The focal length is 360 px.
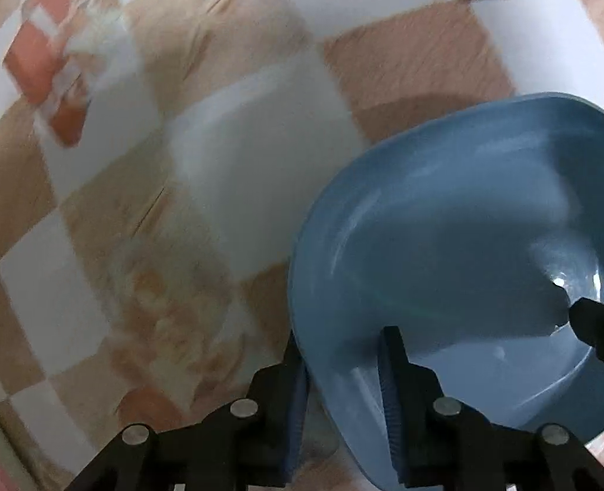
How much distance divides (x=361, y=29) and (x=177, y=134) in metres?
0.084

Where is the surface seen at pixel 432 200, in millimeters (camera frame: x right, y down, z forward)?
(48, -17, 126)

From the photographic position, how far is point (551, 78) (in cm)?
11.7

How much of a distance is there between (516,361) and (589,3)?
0.603 ft

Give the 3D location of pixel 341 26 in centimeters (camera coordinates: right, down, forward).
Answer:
(1.3, -8.6, 12.4)

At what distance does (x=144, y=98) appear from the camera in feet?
0.446

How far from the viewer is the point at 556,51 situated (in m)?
0.115

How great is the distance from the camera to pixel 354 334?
128 millimetres

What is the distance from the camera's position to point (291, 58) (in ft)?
0.420

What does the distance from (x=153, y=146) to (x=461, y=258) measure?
0.430 ft

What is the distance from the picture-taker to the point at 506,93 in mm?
121

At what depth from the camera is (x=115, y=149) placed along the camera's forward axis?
14.0 cm

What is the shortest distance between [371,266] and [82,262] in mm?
130

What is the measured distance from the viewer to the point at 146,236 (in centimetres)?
14.2

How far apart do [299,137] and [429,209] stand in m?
0.055

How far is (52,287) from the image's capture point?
15.0 cm

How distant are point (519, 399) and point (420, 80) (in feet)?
0.467

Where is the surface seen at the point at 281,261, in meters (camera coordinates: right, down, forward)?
(-0.008, 0.006, 0.138)
